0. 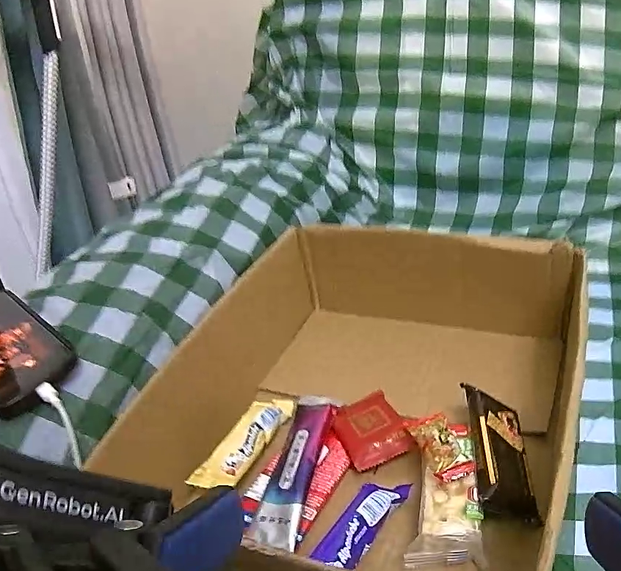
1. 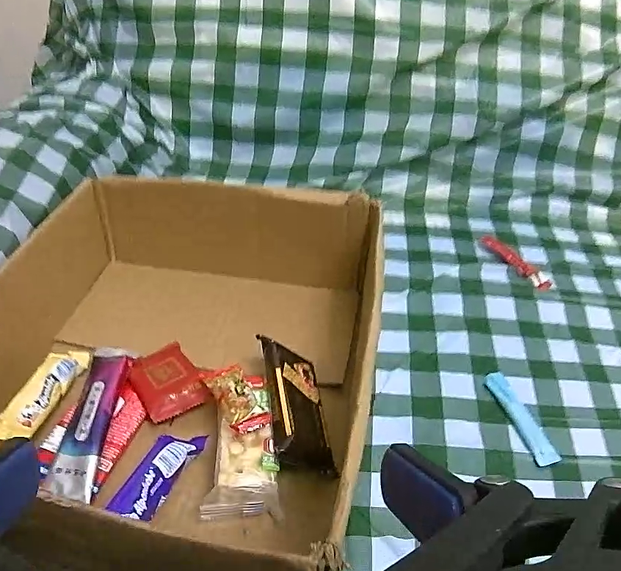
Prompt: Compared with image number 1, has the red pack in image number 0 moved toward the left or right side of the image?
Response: Right.

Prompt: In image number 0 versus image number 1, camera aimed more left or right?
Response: Left.

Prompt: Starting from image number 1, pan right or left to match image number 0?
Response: Left.

